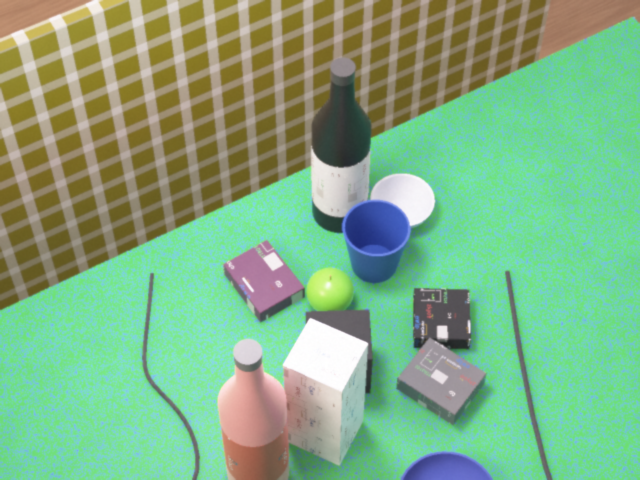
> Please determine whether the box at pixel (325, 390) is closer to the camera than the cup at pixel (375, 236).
Yep
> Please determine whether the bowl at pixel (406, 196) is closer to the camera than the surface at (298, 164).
Yep
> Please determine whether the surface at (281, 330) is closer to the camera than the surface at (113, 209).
Yep
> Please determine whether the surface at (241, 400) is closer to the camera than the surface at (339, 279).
Yep
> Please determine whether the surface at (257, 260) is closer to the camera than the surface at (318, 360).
Nope
